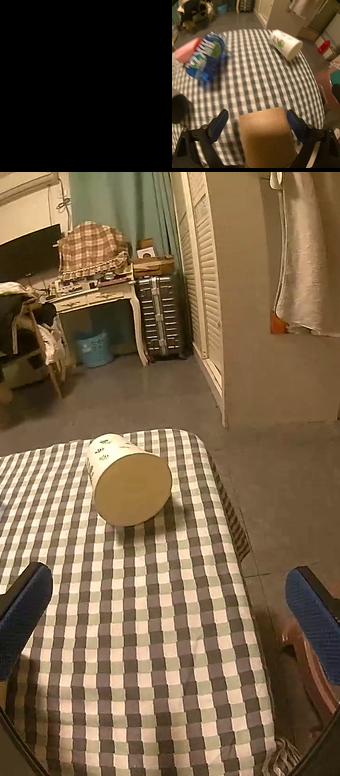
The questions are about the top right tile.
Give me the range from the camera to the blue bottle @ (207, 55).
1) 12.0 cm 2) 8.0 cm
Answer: 1) 12.0 cm
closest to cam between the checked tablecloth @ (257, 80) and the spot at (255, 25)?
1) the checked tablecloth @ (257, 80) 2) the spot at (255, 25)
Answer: 1) the checked tablecloth @ (257, 80)
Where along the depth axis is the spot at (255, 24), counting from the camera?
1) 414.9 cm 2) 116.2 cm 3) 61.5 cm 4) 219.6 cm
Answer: 2) 116.2 cm
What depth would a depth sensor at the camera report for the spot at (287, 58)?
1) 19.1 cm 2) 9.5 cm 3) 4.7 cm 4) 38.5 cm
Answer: 1) 19.1 cm
